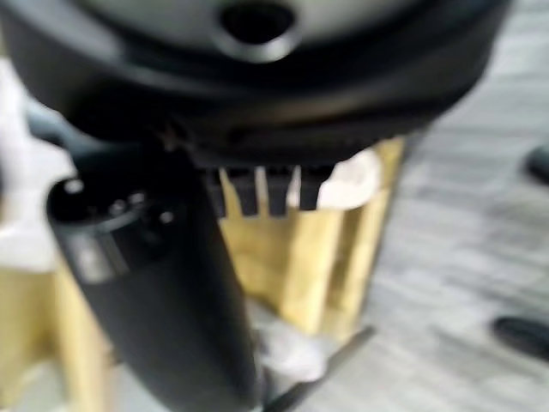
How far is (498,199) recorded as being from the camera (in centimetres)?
52.2

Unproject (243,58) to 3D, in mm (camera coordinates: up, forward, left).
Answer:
(27, 45, 5)

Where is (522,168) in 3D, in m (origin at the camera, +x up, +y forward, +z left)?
(0.086, 0.490, -0.472)

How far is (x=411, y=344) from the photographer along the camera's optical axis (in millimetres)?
682

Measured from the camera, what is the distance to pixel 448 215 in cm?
59.1

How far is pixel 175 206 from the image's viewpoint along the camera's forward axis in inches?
2.34

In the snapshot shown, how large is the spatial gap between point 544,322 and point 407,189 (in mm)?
365

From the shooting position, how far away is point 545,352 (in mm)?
486

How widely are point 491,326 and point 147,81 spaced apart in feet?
2.474

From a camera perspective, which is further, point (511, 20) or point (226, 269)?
point (511, 20)

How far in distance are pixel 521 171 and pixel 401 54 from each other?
0.635 metres

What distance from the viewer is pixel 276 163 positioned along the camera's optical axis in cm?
7.7

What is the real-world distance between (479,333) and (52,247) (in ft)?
2.513

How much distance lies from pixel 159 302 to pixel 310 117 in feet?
0.179

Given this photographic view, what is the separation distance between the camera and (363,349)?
2.580ft

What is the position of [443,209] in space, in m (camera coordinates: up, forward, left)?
(0.010, 0.598, -0.388)

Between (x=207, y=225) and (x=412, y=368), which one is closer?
(x=207, y=225)

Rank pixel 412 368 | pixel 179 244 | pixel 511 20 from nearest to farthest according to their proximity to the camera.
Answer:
pixel 179 244 → pixel 511 20 → pixel 412 368

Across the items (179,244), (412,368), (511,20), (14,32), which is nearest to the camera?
(14,32)

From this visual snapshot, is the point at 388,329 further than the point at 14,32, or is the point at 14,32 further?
the point at 388,329

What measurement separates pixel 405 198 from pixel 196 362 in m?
0.684

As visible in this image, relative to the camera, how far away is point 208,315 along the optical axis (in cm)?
7.2

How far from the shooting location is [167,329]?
6.7cm
